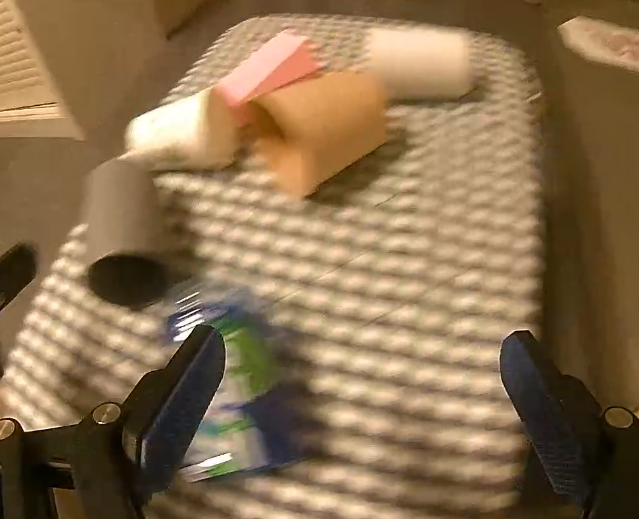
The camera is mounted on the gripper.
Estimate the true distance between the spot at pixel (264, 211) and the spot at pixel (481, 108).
About 23.8 cm.
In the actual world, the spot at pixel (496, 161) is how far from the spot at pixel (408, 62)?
About 12.2 cm.
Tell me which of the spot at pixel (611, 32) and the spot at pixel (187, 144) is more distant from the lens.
The spot at pixel (611, 32).
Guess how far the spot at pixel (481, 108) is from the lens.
About 36.4 cm.
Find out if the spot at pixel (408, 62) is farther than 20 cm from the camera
Yes.
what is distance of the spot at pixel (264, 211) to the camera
About 32.7 cm.
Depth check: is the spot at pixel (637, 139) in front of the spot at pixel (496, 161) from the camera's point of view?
No.
